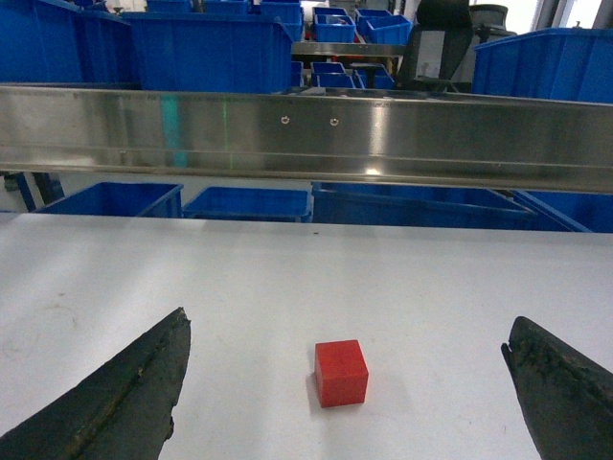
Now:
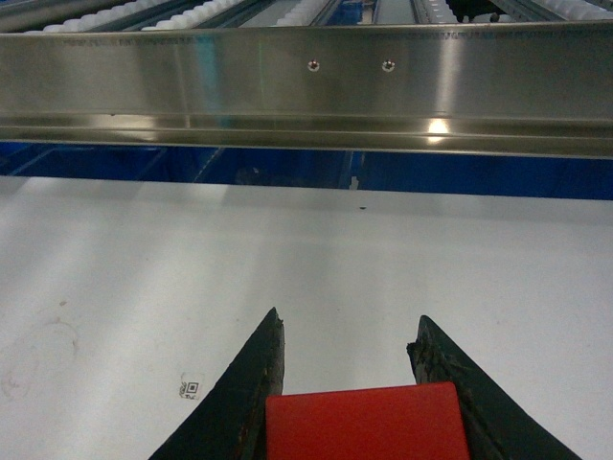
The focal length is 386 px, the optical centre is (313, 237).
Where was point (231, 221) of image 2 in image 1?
[210, 241]
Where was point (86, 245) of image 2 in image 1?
[81, 257]
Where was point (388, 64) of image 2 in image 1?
[333, 120]
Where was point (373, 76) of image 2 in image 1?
[324, 126]
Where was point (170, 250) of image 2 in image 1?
[159, 259]
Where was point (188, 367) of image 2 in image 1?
hidden
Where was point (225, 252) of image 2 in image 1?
[207, 260]
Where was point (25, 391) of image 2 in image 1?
[28, 353]
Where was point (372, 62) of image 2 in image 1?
[324, 117]
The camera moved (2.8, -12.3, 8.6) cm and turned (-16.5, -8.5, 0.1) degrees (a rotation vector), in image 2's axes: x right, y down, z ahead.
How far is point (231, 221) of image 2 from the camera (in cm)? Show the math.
Same point in image 1: (210, 241)
Lens distortion: small
With the camera's turn undone = (210, 241) rotated by (16.5, 8.5, -0.1) degrees = (267, 128)
Shift in y = 128 − 221 = -93 px
Pixels from centre = 128 − 237 = -109 px
Depth = (focal length × move down − pixels from centre × move ahead) ÷ shift = (386 × (-12.3) − (-109) × 8.6) ÷ (-93) = (-4747.8 − (-937.4)) ÷ (-93) = -3810.4 ÷ (-93) = 41.0 cm
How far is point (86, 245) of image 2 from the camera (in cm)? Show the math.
Same point in image 1: (81, 257)
Lens distortion: small
With the camera's turn undone = (81, 257) rotated by (16.5, 8.5, -0.1) degrees = (148, 147)
Shift in y = 147 − 245 = -98 px
Pixels from centre = 147 − 237 = -90 px
Depth = (focal length × move down − pixels from centre × move ahead) ÷ shift = (386 × (-12.3) − (-90) × 8.6) ÷ (-98) = (-4747.8 − (-774)) ÷ (-98) = -3973.8 ÷ (-98) = 40.5 cm
